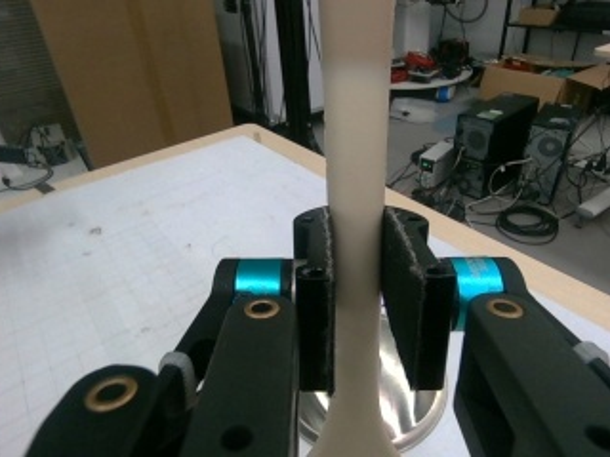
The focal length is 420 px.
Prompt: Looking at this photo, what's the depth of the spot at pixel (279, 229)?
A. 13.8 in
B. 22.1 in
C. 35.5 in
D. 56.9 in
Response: B.

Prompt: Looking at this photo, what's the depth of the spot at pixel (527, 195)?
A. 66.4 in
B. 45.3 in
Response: A.

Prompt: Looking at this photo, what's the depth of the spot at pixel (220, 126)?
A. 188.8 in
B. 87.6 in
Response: B.

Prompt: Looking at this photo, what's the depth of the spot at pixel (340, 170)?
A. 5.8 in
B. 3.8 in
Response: B.

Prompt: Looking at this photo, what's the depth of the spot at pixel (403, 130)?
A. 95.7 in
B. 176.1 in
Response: A.

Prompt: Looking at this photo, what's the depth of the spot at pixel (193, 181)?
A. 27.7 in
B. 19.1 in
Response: A.

